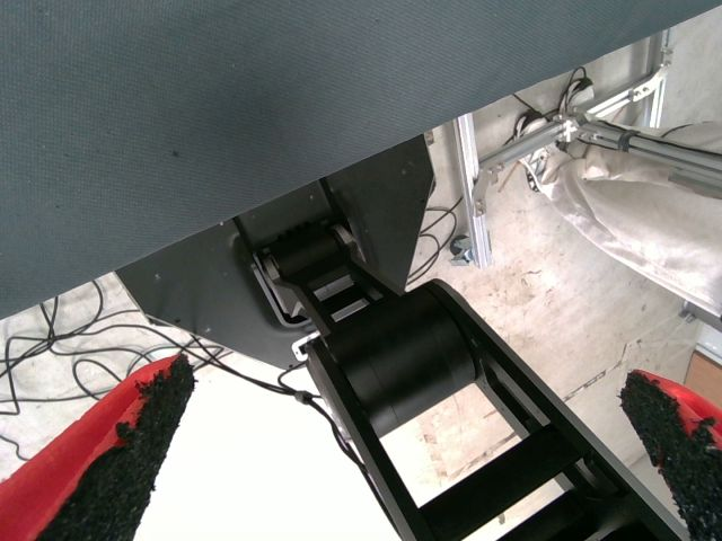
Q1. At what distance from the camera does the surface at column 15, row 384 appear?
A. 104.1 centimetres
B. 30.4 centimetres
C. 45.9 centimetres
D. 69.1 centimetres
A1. A

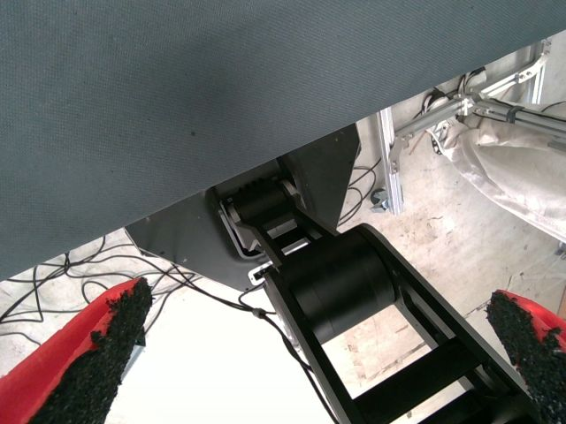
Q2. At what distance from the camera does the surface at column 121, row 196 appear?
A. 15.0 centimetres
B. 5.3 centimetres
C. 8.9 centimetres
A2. A

